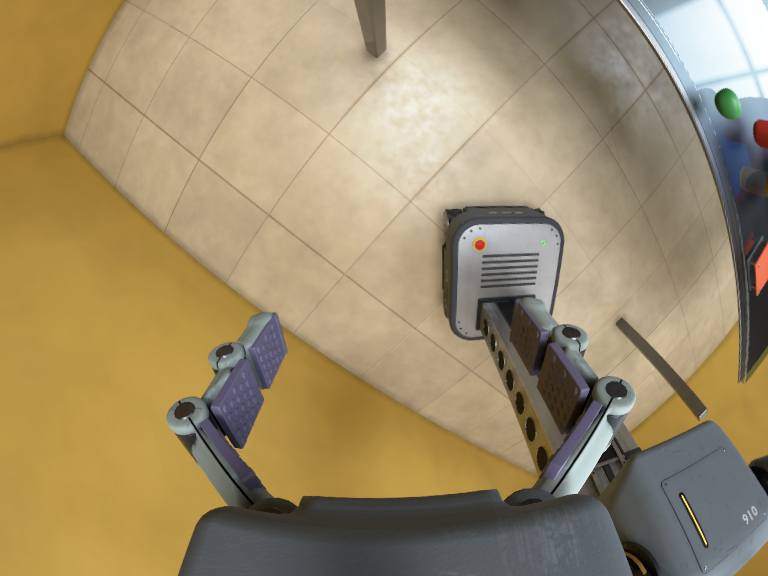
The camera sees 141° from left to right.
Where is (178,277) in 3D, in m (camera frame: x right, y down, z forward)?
(-0.853, -0.044, 1.106)

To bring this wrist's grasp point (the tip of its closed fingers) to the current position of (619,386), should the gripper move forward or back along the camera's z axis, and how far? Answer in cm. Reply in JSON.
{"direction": "back", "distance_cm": 6.6}

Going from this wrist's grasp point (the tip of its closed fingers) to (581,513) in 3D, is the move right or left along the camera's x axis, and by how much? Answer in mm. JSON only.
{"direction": "right", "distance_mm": 27}

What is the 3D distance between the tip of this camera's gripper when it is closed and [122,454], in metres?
0.876

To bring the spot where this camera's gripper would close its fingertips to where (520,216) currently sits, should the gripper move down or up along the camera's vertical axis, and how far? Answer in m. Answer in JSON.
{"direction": "up", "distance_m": 0.249}

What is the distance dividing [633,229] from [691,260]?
0.624 meters

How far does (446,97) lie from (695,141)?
55.31 inches

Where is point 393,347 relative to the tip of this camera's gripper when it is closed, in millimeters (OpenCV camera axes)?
(39, 261, 1305)

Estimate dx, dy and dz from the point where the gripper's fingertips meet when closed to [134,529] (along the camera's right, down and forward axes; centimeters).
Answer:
(-59.0, 54.8, 26.5)

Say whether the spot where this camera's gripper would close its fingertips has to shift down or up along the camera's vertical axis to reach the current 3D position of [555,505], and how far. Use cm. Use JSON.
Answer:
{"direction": "down", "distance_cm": 2.0}

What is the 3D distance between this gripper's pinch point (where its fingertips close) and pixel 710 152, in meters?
0.739

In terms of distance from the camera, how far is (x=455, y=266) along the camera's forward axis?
99.9 cm

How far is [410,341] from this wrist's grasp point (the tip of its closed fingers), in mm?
1315

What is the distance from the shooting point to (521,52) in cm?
87.1

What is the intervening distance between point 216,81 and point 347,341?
128.0 cm

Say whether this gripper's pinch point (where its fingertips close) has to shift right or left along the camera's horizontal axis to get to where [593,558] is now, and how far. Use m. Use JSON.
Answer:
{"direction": "right", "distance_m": 0.026}

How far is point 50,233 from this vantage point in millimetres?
672

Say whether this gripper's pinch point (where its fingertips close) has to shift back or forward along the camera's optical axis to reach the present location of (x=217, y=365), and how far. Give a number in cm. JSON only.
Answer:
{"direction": "back", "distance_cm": 3.7}

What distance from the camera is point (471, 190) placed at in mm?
1125

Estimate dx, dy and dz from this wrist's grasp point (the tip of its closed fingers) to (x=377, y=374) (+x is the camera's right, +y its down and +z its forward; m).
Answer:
(-0.038, 0.414, 1.380)
